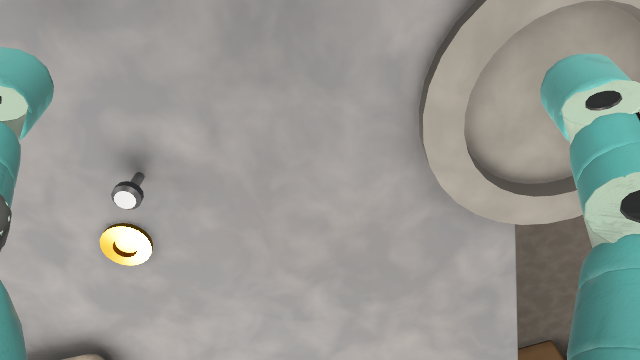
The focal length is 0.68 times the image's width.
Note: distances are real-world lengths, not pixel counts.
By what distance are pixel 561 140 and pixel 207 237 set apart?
30.6cm

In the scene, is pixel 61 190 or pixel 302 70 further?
pixel 61 190

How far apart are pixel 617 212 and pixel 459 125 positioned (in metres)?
0.263

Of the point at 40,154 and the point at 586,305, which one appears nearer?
the point at 586,305

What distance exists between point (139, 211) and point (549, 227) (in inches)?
54.54

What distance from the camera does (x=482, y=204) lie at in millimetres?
359

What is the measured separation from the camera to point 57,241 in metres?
0.387

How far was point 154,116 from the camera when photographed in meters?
0.331

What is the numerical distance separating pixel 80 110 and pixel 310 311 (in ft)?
0.903

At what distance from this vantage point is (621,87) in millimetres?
94

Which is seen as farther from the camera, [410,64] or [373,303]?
[373,303]

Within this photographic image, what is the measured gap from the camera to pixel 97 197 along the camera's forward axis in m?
0.365

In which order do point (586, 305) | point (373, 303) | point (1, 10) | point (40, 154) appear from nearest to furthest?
point (586, 305)
point (1, 10)
point (40, 154)
point (373, 303)

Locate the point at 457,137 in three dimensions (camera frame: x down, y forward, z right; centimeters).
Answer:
(-3.2, 32.7, 10.2)

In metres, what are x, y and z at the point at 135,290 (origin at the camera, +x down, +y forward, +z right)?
(0.105, 0.420, -0.176)

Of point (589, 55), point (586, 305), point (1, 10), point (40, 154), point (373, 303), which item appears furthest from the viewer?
point (373, 303)

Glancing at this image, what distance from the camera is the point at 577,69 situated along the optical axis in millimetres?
105

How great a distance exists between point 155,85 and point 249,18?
85 mm

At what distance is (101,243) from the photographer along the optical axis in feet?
1.257

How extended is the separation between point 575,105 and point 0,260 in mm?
462

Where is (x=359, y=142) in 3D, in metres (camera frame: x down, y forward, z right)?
(-0.030, 0.349, 0.031)

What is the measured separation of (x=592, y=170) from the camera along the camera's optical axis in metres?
0.082

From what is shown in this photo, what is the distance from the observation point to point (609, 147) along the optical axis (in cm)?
8.2
